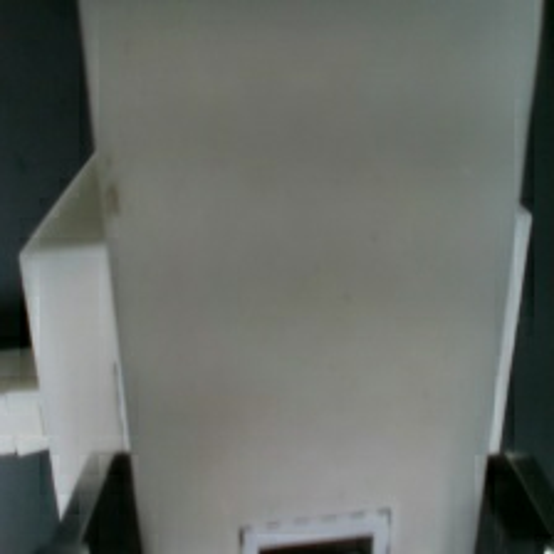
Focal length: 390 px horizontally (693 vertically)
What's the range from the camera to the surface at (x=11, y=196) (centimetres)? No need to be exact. 21 centimetres from the camera.
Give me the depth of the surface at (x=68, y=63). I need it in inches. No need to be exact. Somewhere near 8 inches.
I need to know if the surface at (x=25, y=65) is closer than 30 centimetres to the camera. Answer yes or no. Yes.
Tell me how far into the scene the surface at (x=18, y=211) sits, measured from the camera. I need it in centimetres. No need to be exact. It's 21 centimetres away.
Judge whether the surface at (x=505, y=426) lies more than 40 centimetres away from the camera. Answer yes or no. No.
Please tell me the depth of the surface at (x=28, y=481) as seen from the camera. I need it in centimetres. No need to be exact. It's roughly 24 centimetres from the lens.
